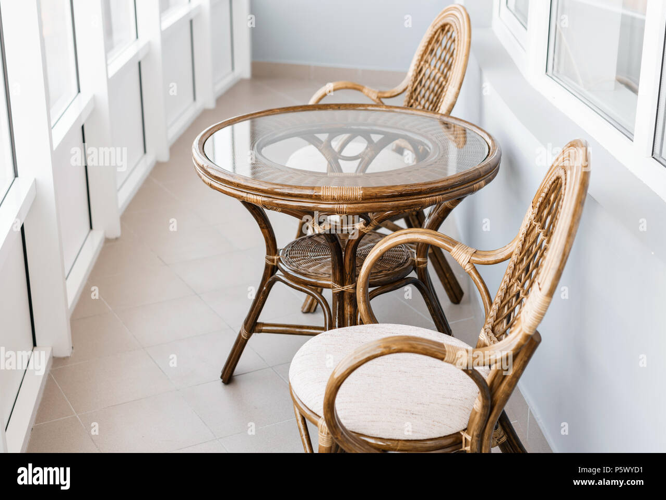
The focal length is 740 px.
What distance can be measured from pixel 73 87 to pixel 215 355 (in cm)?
138

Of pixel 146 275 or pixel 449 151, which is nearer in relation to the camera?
pixel 449 151

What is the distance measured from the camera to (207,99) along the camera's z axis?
5497 millimetres

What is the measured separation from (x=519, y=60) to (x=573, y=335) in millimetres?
1307

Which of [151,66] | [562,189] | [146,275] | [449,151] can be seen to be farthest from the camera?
[151,66]

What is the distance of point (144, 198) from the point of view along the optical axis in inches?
157

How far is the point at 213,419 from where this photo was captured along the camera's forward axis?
227 cm

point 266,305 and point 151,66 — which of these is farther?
point 151,66

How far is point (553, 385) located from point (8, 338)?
163 centimetres

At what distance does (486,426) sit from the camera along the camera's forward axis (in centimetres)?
154

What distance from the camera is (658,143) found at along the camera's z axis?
1.71m

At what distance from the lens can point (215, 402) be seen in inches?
92.8

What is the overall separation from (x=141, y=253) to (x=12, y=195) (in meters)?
1.13

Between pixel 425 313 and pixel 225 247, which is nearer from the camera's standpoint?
pixel 425 313

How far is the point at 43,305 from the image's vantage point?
2534 millimetres

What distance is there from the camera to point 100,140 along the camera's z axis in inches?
131

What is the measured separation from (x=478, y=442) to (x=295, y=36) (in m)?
5.39

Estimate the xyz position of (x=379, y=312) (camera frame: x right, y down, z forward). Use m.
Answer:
(0.18, 0.25, 2.92)

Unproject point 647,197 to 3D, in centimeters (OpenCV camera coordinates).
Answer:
(69, -12, 164)

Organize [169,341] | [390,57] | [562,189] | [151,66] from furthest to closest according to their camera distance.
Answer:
1. [390,57]
2. [151,66]
3. [169,341]
4. [562,189]

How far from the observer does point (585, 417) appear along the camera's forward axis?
1884 mm

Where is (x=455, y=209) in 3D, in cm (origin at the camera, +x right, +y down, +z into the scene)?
(61, -20, 371)

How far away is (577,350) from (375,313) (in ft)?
3.49
